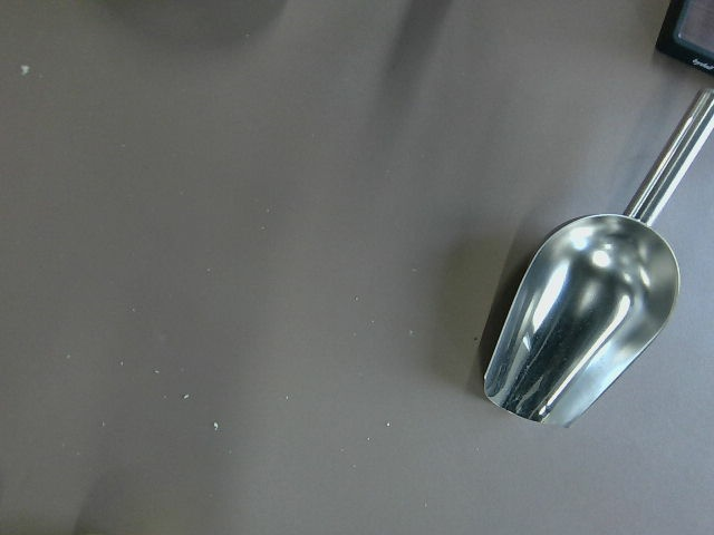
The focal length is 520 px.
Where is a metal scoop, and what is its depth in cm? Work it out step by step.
Location: (598, 290)
Edge pixels: (576, 220), (671, 310)
Size in pixels = √((671 - 576)² + (310 - 220)²) = 131 px
Actual size ≈ 8.5 cm
Distance from the camera = focal length · actual size / size in pixels = 520 · 8.5 / 131 = 33.7 cm
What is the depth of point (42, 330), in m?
0.33
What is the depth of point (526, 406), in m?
0.35
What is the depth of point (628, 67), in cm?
37.0
